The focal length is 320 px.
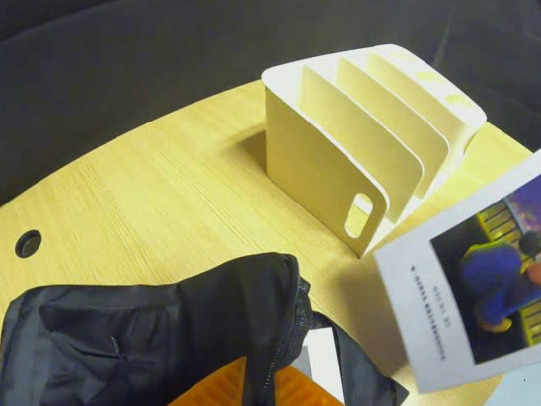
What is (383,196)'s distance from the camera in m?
0.324

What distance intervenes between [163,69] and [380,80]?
388 millimetres

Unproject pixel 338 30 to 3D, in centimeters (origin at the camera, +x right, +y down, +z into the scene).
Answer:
(18.1, -52.6, 71.2)

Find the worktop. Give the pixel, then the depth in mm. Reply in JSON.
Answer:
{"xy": [140, 195], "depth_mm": 492}

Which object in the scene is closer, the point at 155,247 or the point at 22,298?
the point at 22,298

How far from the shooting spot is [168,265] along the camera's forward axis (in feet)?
1.330

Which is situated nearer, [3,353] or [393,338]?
[3,353]

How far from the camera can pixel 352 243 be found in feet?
1.397

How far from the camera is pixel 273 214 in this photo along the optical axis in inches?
18.63

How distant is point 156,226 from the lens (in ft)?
1.475

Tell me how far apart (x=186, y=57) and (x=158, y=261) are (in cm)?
43.0

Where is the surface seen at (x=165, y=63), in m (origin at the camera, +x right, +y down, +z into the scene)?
(-0.190, -0.302, 0.517)

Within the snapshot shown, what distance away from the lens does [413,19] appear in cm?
67.1

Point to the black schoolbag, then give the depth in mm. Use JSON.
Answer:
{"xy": [140, 353], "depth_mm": 284}

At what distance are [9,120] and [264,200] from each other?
1.500ft

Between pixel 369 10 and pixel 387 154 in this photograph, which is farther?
pixel 369 10

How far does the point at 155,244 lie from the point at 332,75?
39.7 centimetres

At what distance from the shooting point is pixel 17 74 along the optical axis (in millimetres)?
327

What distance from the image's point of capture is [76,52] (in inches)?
14.88
